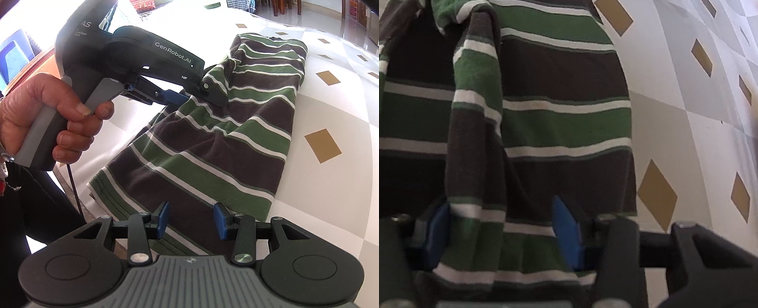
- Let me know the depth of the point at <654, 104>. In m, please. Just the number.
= 0.333
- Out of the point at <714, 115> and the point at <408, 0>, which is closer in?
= point at <408, 0>
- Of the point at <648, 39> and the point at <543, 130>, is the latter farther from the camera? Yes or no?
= No
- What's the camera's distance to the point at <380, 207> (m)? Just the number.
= 0.138
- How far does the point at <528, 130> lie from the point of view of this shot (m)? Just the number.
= 0.202
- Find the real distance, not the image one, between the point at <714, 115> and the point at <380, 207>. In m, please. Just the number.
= 0.384
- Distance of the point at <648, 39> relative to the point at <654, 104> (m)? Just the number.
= 0.087
